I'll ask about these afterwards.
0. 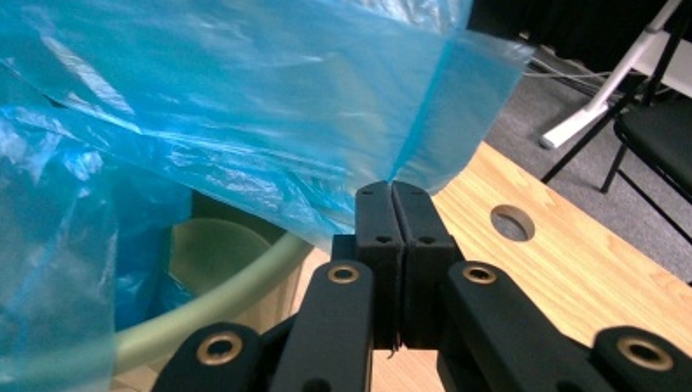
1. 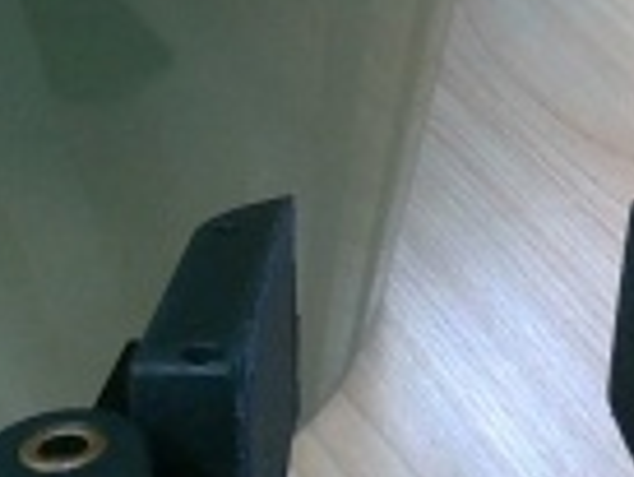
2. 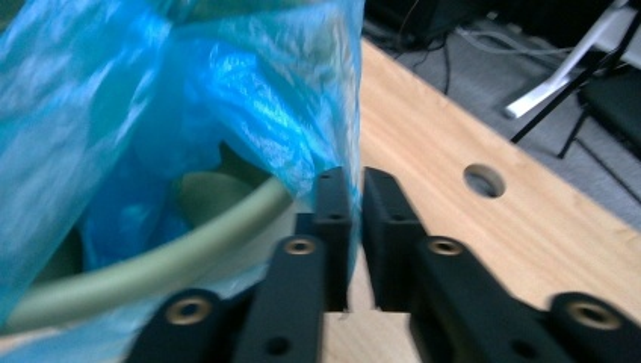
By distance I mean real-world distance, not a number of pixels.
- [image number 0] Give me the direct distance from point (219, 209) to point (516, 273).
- They're about 29 cm apart.
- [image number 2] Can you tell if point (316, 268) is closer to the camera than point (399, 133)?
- Yep
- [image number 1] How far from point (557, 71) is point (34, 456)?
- About 23 cm.
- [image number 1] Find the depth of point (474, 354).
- 22 cm from the camera.
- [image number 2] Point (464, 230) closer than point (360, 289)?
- Nope
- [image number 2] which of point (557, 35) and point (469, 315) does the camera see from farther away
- Point (557, 35) is further.
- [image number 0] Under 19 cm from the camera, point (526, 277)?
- Nope
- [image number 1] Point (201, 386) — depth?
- The depth is 7 cm.
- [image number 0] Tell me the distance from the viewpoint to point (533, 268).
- 37 cm.
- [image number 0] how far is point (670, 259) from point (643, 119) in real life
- Close to 58 cm.
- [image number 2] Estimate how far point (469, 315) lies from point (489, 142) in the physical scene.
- That's roughly 43 cm.
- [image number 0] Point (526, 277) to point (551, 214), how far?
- approx 10 cm
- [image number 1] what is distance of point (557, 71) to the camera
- I'd say 27 cm.
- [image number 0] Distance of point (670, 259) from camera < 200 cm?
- Yep
